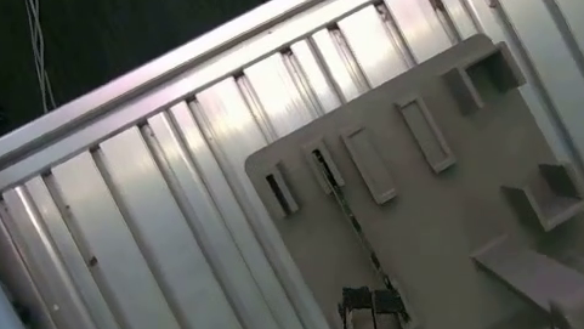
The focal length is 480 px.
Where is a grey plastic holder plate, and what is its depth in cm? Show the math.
Position in the image: (441, 162)
Endpoints: (311, 287), (554, 157)
Apparent size = sqrt((554 - 311)^2 + (287 - 157)^2) = 276 px
Actual size: about 20.5 cm
Distance = focal length * actual size / apparent size = 480 * 20.5 / 276 = 35.7 cm
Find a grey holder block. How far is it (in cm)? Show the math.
Position in the image: (551, 198)
Endpoints: (516, 213), (577, 180)
Apparent size = sqrt((577 - 516)^2 + (213 - 180)^2) = 69 px
Actual size: about 4.9 cm
Distance = focal length * actual size / apparent size = 480 * 4.9 / 69 = 34.1 cm
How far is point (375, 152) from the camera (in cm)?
34.5
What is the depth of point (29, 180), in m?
0.353
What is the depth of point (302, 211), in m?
0.350
